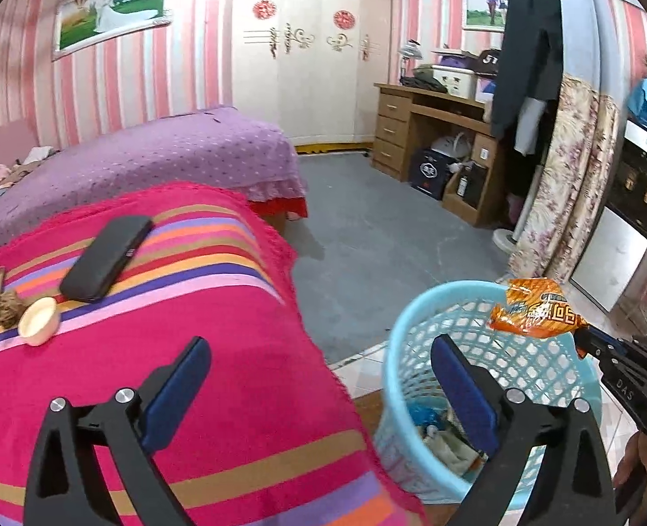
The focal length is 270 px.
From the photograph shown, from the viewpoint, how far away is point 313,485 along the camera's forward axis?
12.2 centimetres

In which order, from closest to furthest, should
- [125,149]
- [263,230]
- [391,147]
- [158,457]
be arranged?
[158,457] < [263,230] < [125,149] < [391,147]

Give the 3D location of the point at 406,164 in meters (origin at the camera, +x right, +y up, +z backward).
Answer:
(0.631, 0.745, -1.937)

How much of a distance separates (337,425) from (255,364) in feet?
0.241

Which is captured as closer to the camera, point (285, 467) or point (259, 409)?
point (285, 467)

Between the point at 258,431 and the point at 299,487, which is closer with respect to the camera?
the point at 299,487

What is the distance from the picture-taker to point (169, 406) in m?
0.070

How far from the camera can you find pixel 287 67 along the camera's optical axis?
192.1 centimetres

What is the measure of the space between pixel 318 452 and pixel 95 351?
0.658 ft

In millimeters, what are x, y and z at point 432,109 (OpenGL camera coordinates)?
(716, 1006, -1502)

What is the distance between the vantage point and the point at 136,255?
274 millimetres

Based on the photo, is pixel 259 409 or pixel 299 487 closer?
pixel 299 487

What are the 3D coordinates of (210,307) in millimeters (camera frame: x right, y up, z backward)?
(-99, -39, -225)

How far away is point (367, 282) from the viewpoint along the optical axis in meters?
1.060

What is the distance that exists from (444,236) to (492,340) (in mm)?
1185

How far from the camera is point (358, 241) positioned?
50.80 inches

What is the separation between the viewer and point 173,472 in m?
0.111

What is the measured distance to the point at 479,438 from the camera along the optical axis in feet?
0.203

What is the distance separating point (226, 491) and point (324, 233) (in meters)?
1.258

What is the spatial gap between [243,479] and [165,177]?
3.193 ft

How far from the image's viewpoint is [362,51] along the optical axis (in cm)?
207.0

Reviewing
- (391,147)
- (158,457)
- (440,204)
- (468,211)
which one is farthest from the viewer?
(391,147)

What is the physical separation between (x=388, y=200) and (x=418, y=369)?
4.956ft
